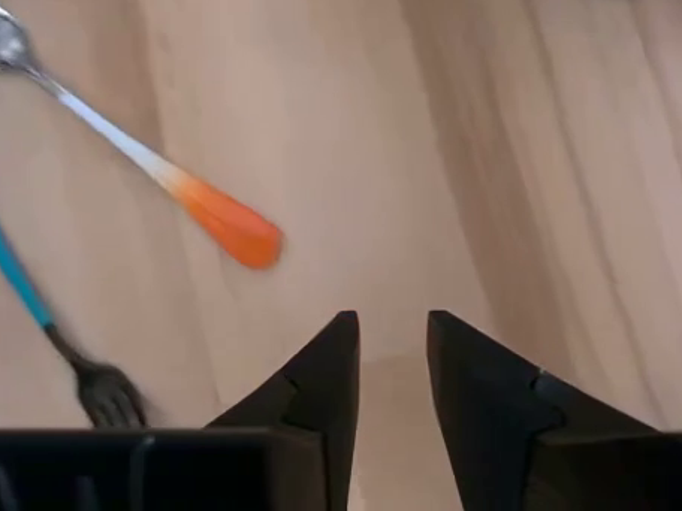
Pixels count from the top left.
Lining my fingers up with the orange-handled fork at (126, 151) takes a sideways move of 4.1 in left.
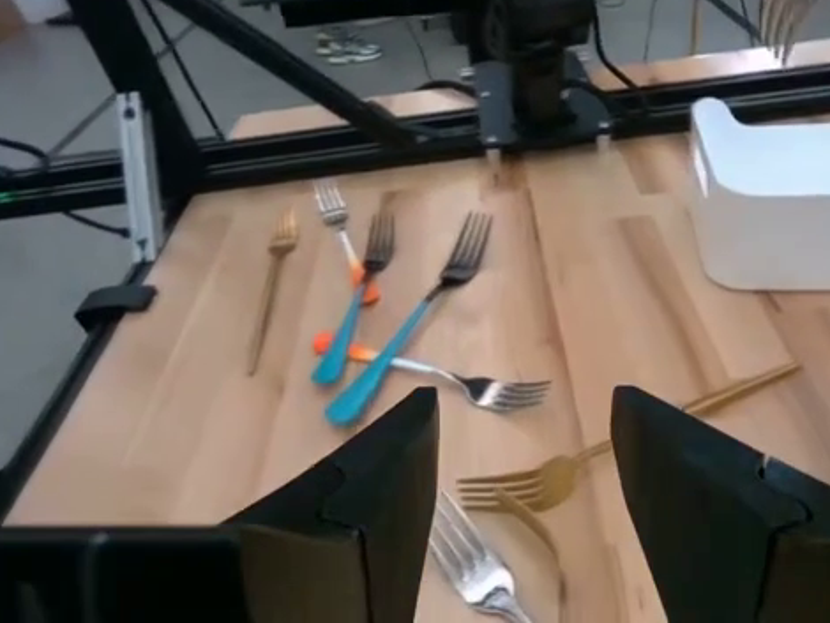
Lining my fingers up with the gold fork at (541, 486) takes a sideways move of 0.8 in right.
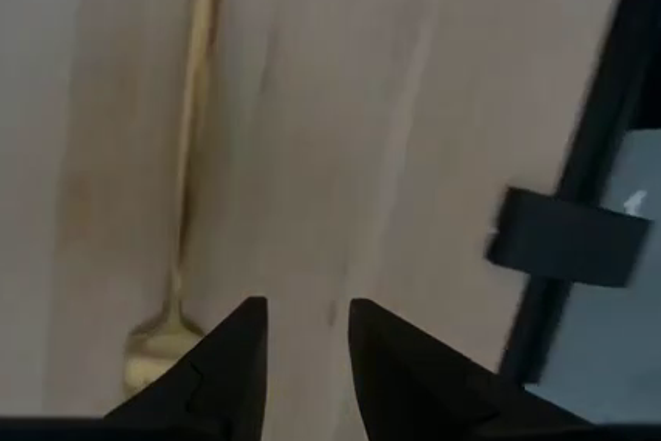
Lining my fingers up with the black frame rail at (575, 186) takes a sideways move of 3.9 in right.
